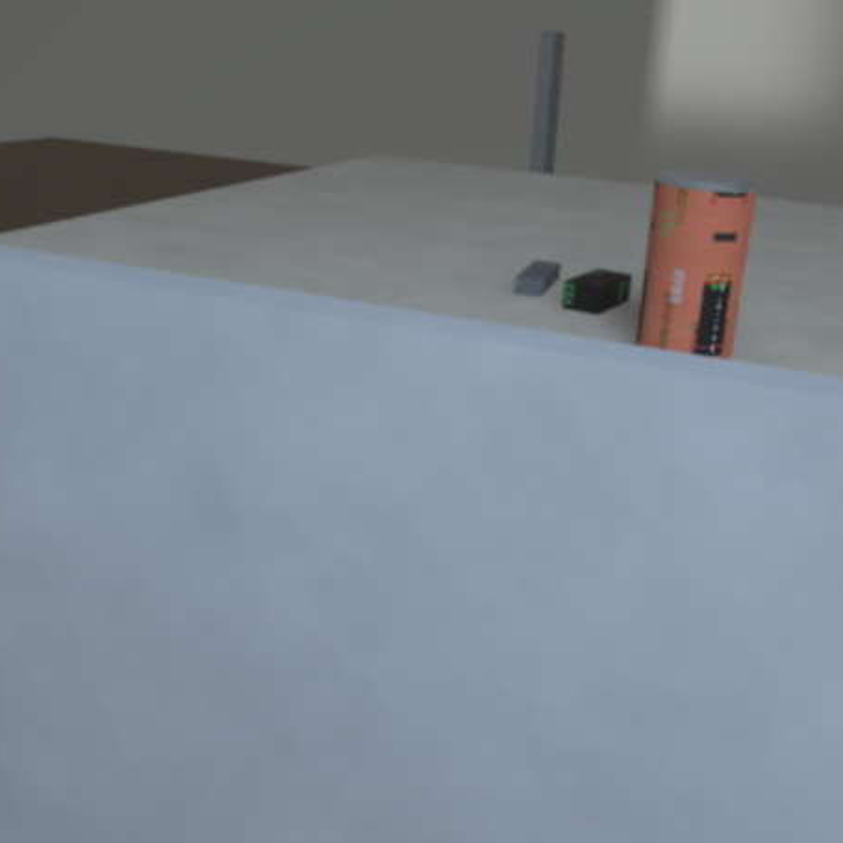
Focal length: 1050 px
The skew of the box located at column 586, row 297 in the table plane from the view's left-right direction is 56 degrees.
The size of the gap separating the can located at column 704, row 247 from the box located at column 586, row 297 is 3 inches.
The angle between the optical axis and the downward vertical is 69 degrees.
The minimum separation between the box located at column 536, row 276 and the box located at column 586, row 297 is 1 inch.
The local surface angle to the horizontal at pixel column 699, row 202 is 90 degrees.
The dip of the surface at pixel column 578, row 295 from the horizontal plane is 89 degrees.
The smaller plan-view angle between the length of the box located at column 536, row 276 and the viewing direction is 17 degrees.
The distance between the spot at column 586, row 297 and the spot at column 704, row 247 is 6 inches.
